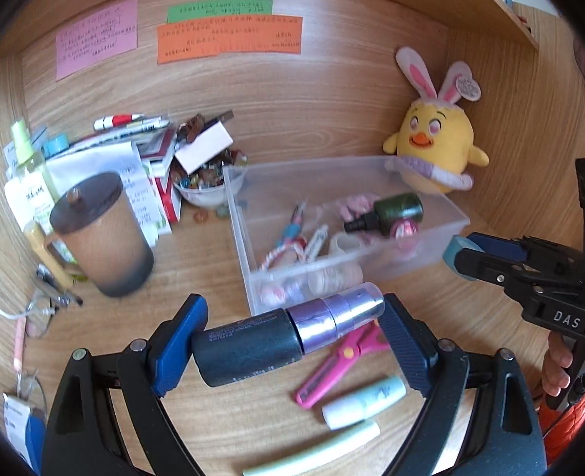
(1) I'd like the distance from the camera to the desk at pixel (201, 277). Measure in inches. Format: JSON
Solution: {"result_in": 9.5}
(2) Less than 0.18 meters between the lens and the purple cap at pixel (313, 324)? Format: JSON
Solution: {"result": true}
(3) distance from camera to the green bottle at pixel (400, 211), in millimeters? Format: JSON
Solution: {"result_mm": 241}
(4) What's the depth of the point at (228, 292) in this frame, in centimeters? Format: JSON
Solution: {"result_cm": 23.1}
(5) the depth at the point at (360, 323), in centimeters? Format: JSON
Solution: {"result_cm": 10.0}
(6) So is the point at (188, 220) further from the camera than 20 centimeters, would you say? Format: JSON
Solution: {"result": true}
